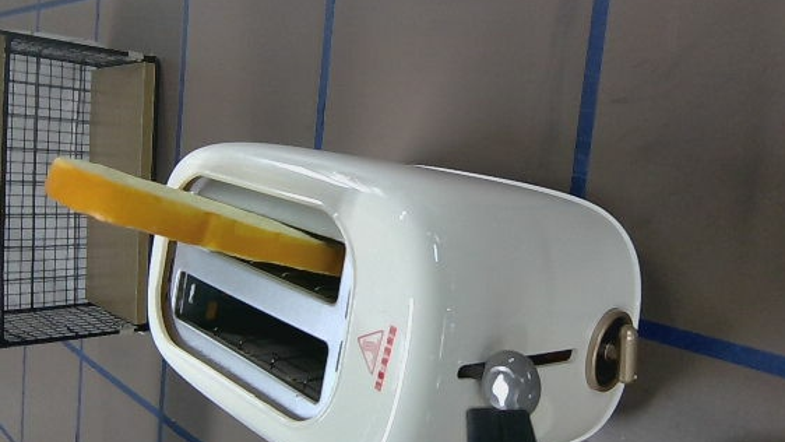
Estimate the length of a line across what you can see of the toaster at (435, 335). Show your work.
True size ≈ 25.6 cm
Opposite edges: (150, 293), (635, 365)
Apparent size = √((635 − 150)² + (365 − 293)²) = 490 px
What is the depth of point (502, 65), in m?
0.407
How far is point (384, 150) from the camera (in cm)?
47.8
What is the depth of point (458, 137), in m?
0.430
